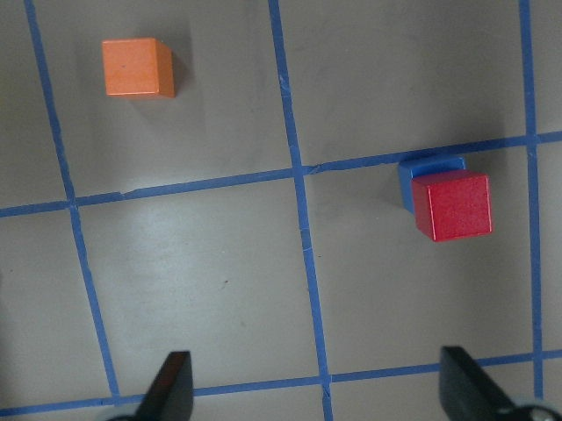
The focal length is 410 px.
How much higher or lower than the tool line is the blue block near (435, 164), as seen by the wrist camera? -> 7.6 centimeters up
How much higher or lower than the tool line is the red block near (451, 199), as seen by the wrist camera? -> 4.7 centimeters up
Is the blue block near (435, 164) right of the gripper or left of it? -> right
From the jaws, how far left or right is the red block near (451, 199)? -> 12.6 centimeters right
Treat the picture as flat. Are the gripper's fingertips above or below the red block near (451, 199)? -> below
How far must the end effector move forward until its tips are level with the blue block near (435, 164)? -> about 22.4 centimeters
